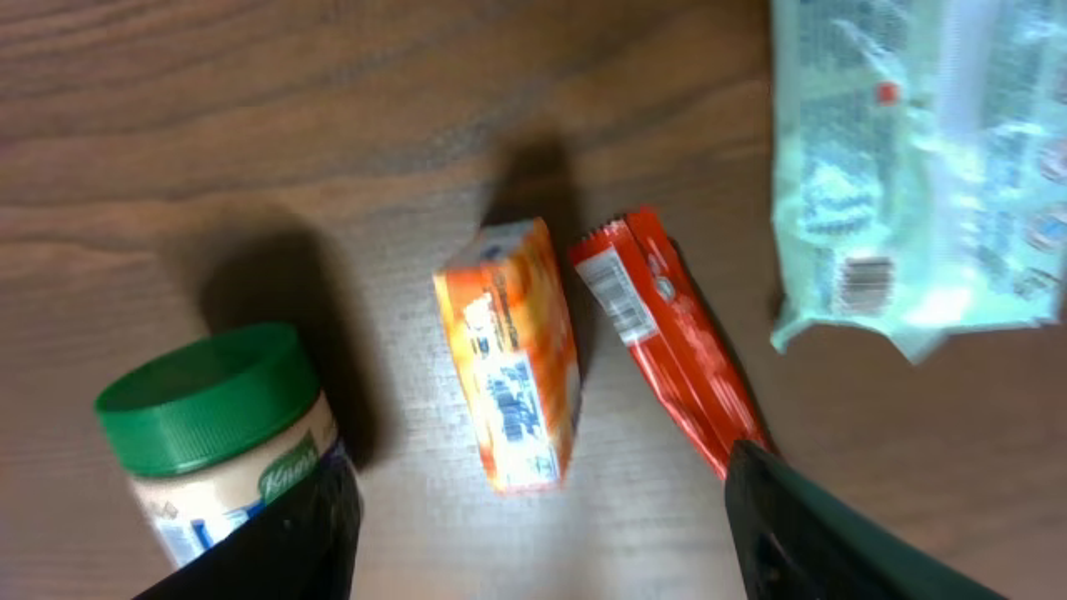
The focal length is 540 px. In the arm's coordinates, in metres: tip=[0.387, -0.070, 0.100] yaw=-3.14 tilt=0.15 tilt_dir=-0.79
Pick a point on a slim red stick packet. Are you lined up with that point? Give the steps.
Slim red stick packet: at (627, 264)
Where the gripper would land: (554, 345)
Offset right in the image ≈ 0.023 m
Offset up in the image ≈ 0.014 m
Image right, in the arm's axes = (cos(yaw), sin(yaw)) = (cos(-3.14), sin(-3.14)) = (-1.000, -0.002)
Image up, in the arm's axes = (-sin(yaw), cos(yaw)) = (0.002, -1.000)
Move = offset right × image right + offset up × image up = 0.023 × (-1.000, -0.002) + 0.014 × (0.002, -1.000) = (-0.023, -0.014) m
Target = tip + move = (0.387, -0.070) + (-0.023, -0.014) = (0.364, -0.084) m
Distance to move = √((-0.023)² + (-0.014)²) = 0.027 m
Lined up (within 0.02 m)? 0.027 ≥ 0.02, so no
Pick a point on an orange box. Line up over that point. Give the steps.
Orange box: at (497, 289)
Where the gripper would land: (554, 345)
Offset right in the image ≈ -0.015 m
Offset up in the image ≈ 0.019 m
Image right, in the arm's axes = (cos(yaw), sin(yaw)) = (cos(-3.14), sin(-3.14)) = (-1.000, -0.002)
Image up, in the arm's axes = (-sin(yaw), cos(yaw)) = (0.002, -1.000)
Move = offset right × image right + offset up × image up = -0.015 × (-1.000, -0.002) + 0.019 × (0.002, -1.000) = (0.015, -0.019) m
Target = tip + move = (0.387, -0.070) + (0.015, -0.019) = (0.402, -0.089) m
Distance to move = √(0.015² + (-0.019)²) = 0.024 m
Lined up before moving (within 0.02 m)? 0.024 ≥ 0.02, so no
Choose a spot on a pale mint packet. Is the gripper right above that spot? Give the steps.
Pale mint packet: at (921, 82)
Where the gripper would land: (554, 345)
Offset right in the image ≈ 0.094 m
Offset up in the image ≈ 0.073 m
Image right, in the arm's axes = (cos(yaw), sin(yaw)) = (cos(-3.14), sin(-3.14)) = (-1.000, -0.002)
Image up, in the arm's axes = (-sin(yaw), cos(yaw)) = (0.002, -1.000)
Move = offset right × image right + offset up × image up = 0.094 × (-1.000, -0.002) + 0.073 × (0.002, -1.000) = (-0.094, -0.073) m
Target = tip + move = (0.387, -0.070) + (-0.094, -0.073) = (0.293, -0.143) m
Distance to move = √((-0.094)² + (-0.073)²) = 0.119 m
Lined up (within 0.02 m)? 0.119 ≥ 0.02, so no
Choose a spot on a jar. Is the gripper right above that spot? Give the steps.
Jar: at (217, 419)
Where the gripper would land: (554, 345)
Offset right in the image ≈ -0.102 m
Offset up in the image ≈ -0.025 m
Image right, in the arm's axes = (cos(yaw), sin(yaw)) = (cos(-3.14), sin(-3.14)) = (-1.000, -0.002)
Image up, in the arm's axes = (-sin(yaw), cos(yaw)) = (0.002, -1.000)
Move = offset right × image right + offset up × image up = -0.102 × (-1.000, -0.002) + (-0.025) × (0.002, -1.000) = (0.102, 0.025) m
Target = tip + move = (0.387, -0.070) + (0.102, 0.025) = (0.489, -0.045) m
Distance to move = √(0.102² + 0.025²) = 0.105 m
Lined up (within 0.02 m)? 0.105 ≥ 0.02, so no
